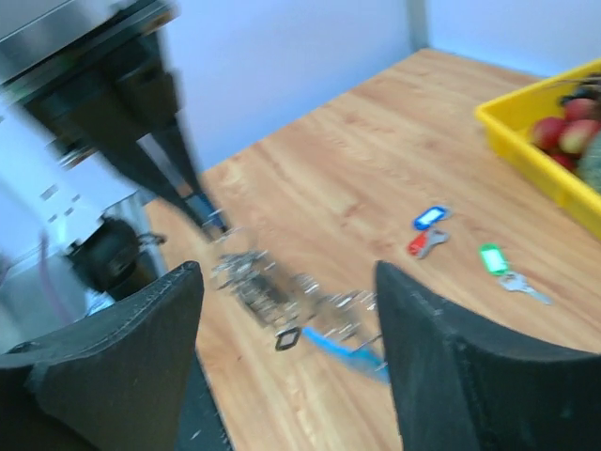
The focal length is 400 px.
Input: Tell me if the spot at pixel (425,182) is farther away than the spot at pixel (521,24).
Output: no
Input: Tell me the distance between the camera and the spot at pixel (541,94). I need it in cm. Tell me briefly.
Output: 58.6 cm.
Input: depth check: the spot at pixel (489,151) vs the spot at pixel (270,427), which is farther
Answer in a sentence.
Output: I'd go with the spot at pixel (489,151).
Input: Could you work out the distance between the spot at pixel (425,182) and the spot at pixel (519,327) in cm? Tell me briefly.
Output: Somewhere around 25.5 cm.
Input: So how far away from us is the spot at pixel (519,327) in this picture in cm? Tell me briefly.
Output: 40.8 cm, roughly.
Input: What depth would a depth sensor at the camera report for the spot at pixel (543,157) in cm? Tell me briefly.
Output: Maybe 47.5 cm.
